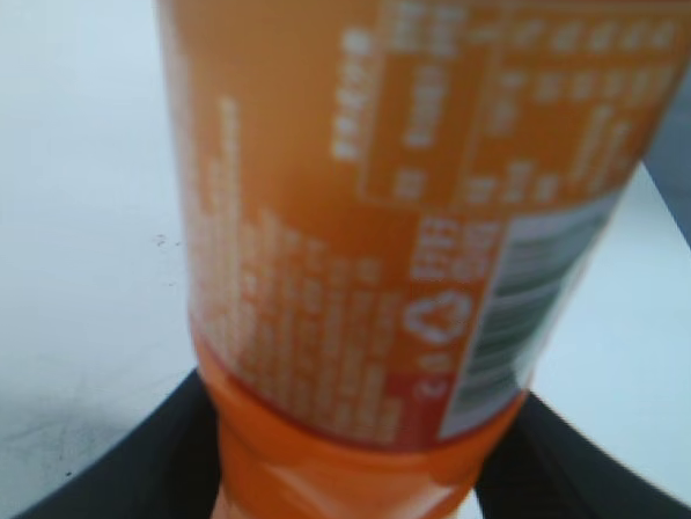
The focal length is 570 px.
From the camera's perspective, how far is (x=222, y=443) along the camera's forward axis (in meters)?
0.109

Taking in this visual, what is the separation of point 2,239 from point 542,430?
0.237 meters

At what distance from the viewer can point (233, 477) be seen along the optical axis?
0.109m

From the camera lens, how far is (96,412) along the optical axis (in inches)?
7.44

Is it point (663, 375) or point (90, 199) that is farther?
point (90, 199)

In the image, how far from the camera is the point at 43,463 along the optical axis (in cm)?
17.5

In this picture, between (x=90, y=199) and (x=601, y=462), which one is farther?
(x=90, y=199)

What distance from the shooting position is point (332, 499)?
9.1 cm

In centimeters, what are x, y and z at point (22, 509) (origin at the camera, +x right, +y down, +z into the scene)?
(-9.2, 7.1, 16.5)

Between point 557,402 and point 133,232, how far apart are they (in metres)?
0.188

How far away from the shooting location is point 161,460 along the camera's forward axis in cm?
8.4

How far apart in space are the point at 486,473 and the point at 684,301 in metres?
0.194

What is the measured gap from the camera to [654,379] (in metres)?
0.223

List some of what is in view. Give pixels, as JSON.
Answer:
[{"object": "label", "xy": [417, 202]}]

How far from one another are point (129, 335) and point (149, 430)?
0.130 meters

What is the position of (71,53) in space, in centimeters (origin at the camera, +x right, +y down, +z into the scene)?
(-18.5, -13.9, 37.9)

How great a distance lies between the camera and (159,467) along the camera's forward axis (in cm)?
8.3

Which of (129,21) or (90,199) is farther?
(129,21)
